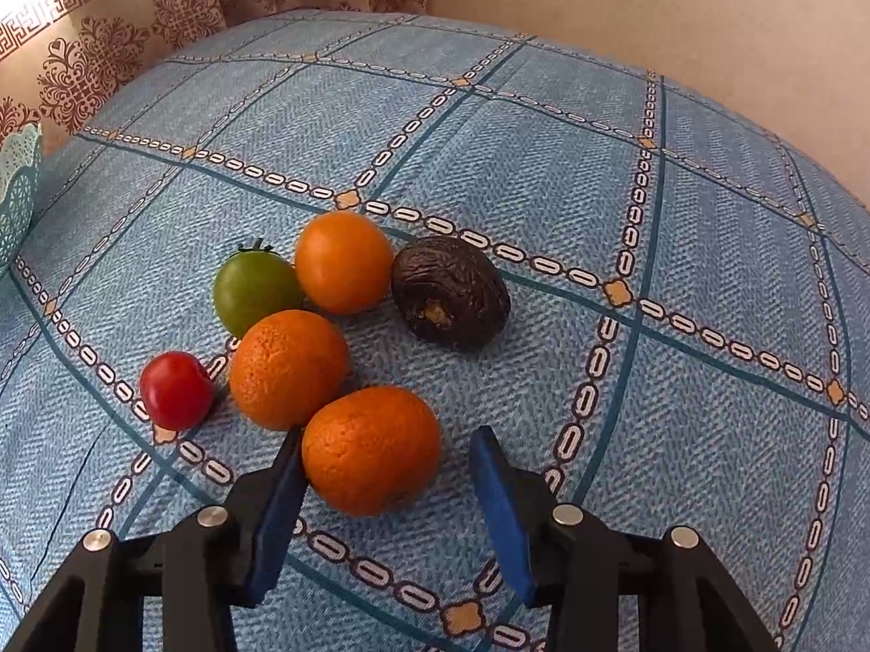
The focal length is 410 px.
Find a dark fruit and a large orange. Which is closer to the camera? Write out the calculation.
Dark fruit: pixel (451, 294), depth ≈ 12.1 cm
Large orange: pixel (373, 447), depth ≈ 9.7 cm
Comparison: 9.7 < 12.1
Closer to the camera: large orange
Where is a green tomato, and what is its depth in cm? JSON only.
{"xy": [255, 285], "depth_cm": 13.2}
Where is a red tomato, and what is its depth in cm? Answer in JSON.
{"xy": [174, 381], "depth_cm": 12.6}
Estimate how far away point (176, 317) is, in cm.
16.4
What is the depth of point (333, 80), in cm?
24.4
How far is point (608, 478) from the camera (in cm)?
11.3
